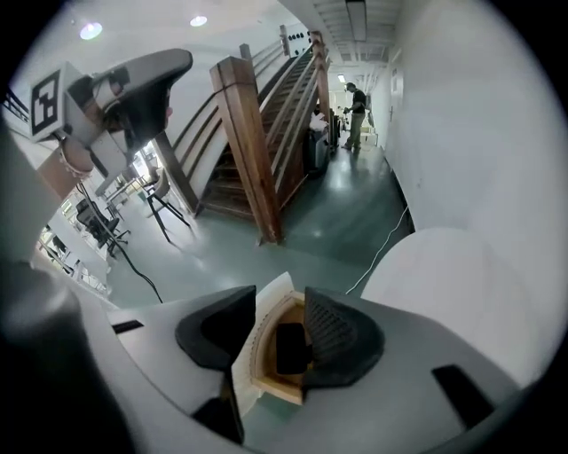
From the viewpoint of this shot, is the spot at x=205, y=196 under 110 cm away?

Nope.

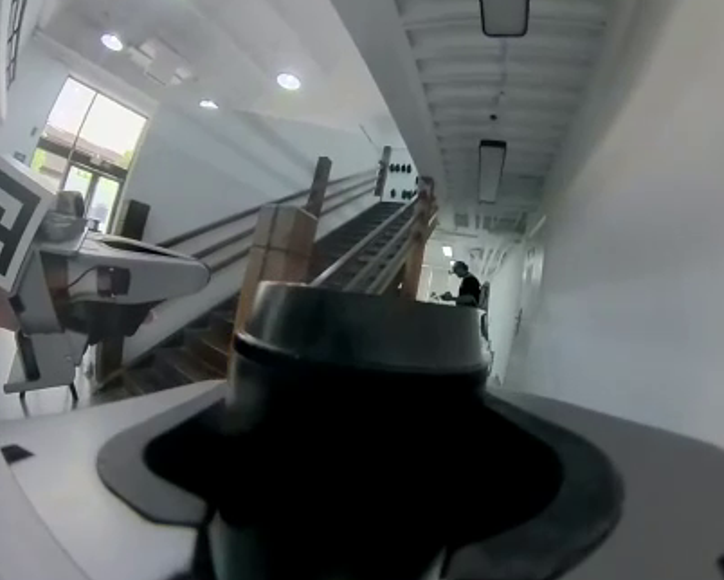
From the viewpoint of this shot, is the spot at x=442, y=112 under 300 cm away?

Yep.

